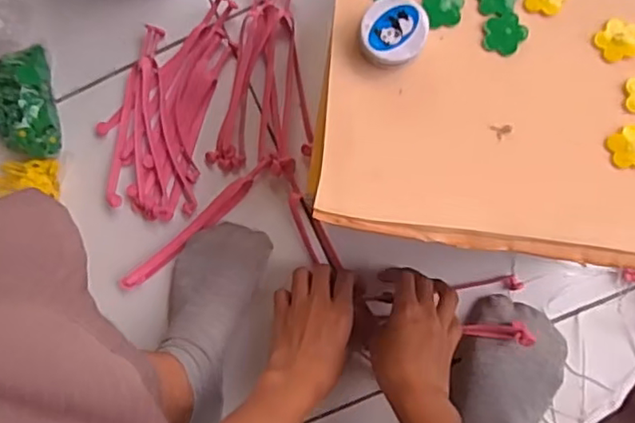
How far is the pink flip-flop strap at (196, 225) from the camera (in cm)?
61.2
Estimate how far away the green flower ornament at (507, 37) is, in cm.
34.6
